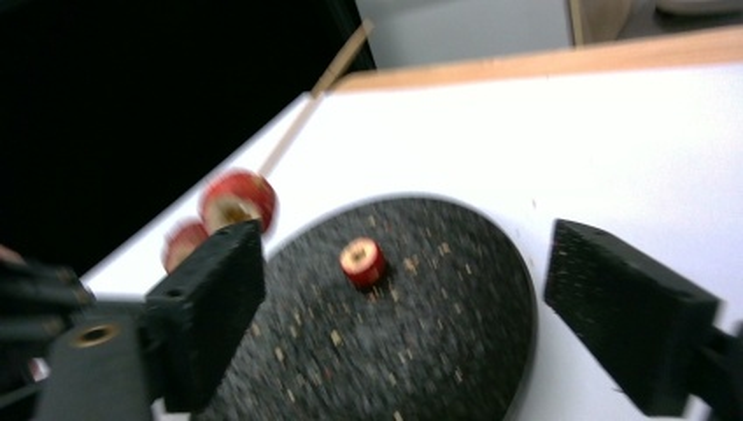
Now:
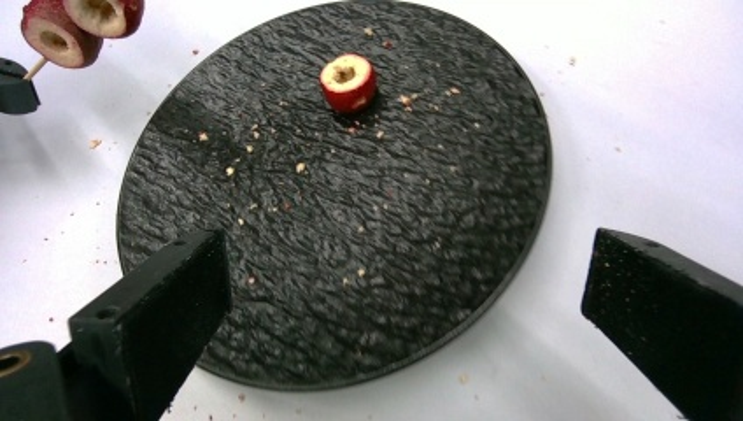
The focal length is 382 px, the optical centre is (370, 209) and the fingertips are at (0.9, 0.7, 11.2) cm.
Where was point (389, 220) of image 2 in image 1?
[415, 366]
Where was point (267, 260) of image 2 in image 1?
out of view
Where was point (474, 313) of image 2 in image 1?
out of view
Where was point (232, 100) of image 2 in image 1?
[277, 299]
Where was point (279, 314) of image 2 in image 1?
out of view
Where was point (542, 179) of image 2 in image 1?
[528, 297]
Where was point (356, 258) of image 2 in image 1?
[394, 409]
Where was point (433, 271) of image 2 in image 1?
[461, 402]
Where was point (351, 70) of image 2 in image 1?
[362, 252]
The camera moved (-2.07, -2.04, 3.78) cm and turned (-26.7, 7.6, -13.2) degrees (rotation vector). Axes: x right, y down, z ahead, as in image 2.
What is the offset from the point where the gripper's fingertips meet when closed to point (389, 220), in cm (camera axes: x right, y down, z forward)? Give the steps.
Match in image 1: (415, 366)
Lens distortion: small
Corrected for the turn = (415, 366) rotated by (26.7, -7.6, 13.2) degrees = (348, 181)
Disparity in x = 348 − 389 = -41 px
Pixels from centre = 348 − 370 = -22 px
Depth = (focal length × move right − pixels from centre × move ahead) ÷ disparity = (382 × (-2.07) − (-22) × 3.78) ÷ (-41) = (-790.74 − (-83.16)) ÷ (-41) = -707.58 ÷ (-41) = 17.3 cm
Right of the camera = (x − centre x) × depth ÷ focal length = (389 − 370) × 17.3 ÷ 382 = 0.9 cm
Down from the camera = (y − centre y) × depth ÷ focal length = (220 − 209) × 17.3 ÷ 382 = 0.5 cm
From the fingertips = (right, down, depth) − fingertips = (0.9, 0.5, 17.3) − (0.9, 0.7, 11.2) = (0.0, -0.2, 6.1) cm
Between the fingers? no
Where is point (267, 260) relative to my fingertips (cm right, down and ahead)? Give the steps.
Match in image 1: out of view, so can't triangulate
Depth by eye ≈ 17.6 cm
Right of the camera = (x − centre x) × depth ÷ focal length = (267 − 370) × 17.6 ÷ 382 = -4.7 cm
Down from the camera = (y − centre y) × depth ÷ focal length = (260 − 209) × 17.6 ÷ 382 = 2.3 cm
From the fingertips = (right, down, depth) − fingertips = (-4.7, 2.3, 17.6) − (0.9, 0.7, 11.2) = (-5.6, 1.6, 6.4) cm
Between the fingers? no
